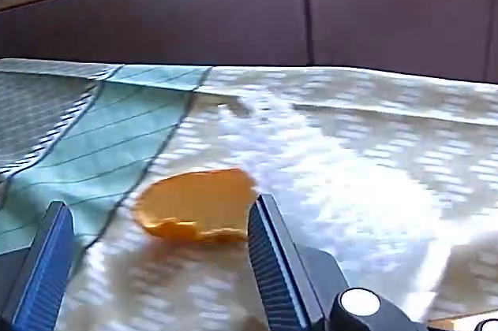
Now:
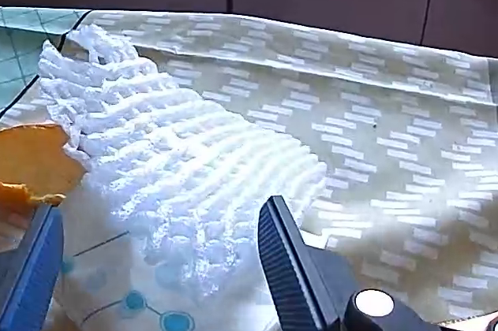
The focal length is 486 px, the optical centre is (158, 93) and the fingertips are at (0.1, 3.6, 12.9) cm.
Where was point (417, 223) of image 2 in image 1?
out of view
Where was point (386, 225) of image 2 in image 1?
[484, 233]
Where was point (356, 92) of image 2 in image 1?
[448, 128]
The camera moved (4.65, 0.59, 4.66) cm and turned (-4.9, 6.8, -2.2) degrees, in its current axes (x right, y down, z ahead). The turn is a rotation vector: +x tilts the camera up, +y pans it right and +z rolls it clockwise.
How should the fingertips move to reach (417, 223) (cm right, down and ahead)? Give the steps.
Same point in image 1: out of view, so can't triangulate
Depth by eye: about 17.3 cm
Right of the camera: about 10.6 cm
Down from the camera: about 5.3 cm
From the fingertips = (right, down, depth) - fingertips = (10.6, 5.3, 17.3) - (0.1, 3.6, 12.9) = (10.5, 1.7, 4.4) cm
Between the fingers? no
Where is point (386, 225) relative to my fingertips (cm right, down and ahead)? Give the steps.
Same point in image 1: (484, 233)
Lens distortion: too large to triangulate
Depth by eye: about 17.7 cm
Right of the camera: about 9.3 cm
Down from the camera: about 5.4 cm
From the fingertips = (right, down, depth) - fingertips = (9.3, 5.4, 17.7) - (0.1, 3.6, 12.9) = (9.2, 1.8, 4.8) cm
Between the fingers? no
